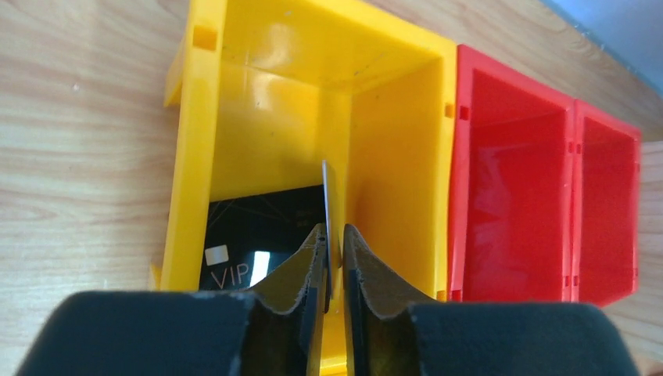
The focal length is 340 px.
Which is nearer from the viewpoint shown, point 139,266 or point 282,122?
point 139,266

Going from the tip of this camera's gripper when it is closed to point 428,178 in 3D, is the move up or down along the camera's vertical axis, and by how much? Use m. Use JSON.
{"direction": "up", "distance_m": 0.023}

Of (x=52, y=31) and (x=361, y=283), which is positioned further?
(x=52, y=31)

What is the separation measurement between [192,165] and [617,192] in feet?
1.144

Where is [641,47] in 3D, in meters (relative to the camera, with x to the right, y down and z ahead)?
(0.415, -0.197, 0.457)

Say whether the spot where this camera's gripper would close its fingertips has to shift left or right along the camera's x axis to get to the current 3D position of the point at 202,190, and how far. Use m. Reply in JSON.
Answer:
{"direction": "left", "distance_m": 0.040}

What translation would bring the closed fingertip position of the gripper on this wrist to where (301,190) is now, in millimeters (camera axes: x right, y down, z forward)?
(-20, -18, 51)

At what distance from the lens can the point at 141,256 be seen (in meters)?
0.161

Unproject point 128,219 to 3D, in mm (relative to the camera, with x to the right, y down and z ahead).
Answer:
(-99, 13, 158)

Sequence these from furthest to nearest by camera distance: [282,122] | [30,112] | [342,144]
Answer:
[342,144], [282,122], [30,112]

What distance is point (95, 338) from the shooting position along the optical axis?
0.099 feet

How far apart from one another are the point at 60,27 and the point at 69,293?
0.381ft

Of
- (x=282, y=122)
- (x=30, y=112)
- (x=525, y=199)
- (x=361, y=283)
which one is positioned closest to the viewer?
(x=361, y=283)

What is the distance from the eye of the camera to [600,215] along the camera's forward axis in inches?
11.99

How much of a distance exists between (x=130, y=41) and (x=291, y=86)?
0.082 metres

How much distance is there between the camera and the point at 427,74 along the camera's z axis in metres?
0.166

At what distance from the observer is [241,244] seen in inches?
7.10

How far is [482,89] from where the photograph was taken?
19.9 cm

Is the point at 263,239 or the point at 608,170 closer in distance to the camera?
the point at 263,239

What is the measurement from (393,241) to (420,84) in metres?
0.082

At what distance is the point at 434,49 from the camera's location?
0.514ft

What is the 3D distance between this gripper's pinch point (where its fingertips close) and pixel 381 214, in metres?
0.046

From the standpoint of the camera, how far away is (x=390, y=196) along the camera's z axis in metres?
0.183

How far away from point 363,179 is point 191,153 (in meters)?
0.119

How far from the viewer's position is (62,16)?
14.6 cm

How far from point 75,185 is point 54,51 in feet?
0.191

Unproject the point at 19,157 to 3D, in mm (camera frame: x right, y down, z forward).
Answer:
(-132, -14, 139)
